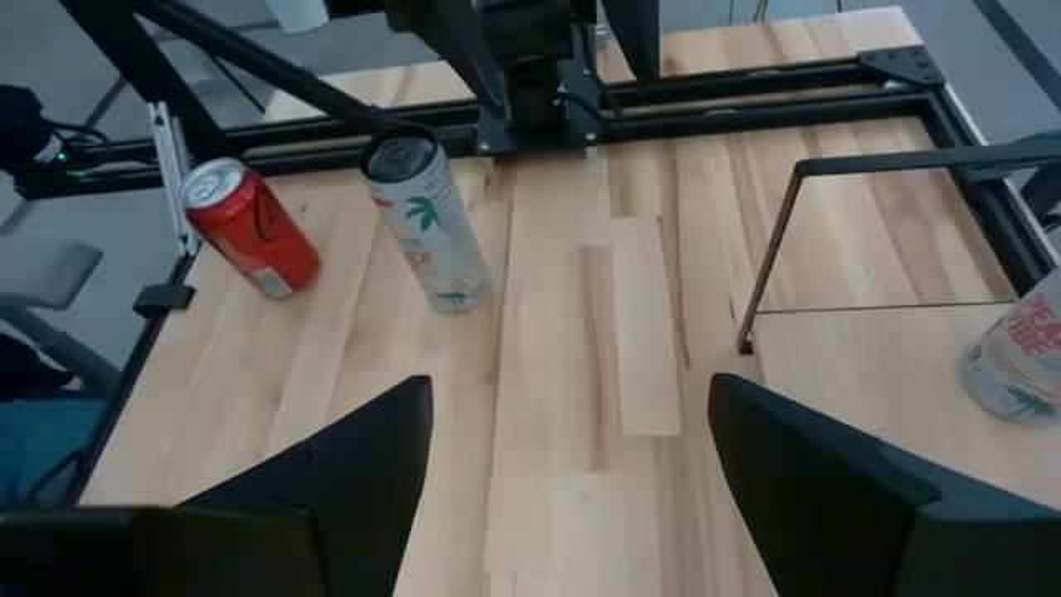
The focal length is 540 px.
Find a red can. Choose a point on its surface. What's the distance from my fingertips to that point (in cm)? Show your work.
Where the fingertips would meet: at (579, 393), depth ~ 10.9 cm
Red can: at (237, 216), depth ~ 42.9 cm
Ahead = object depth - fingertip depth = 42.9 - 10.9 = 32.0 cm
Right of the fingertips ~ -24.4 cm
Down from the fingertips ~ -8.8 cm
Total distance = sqrt(ahead**2 + right**2 + down**2) = sqrt(32.0**2 + (-24.4)**2 + (-8.8)**2) = 41.2 cm
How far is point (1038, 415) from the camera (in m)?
0.290
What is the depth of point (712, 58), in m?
0.605
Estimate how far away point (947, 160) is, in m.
0.249
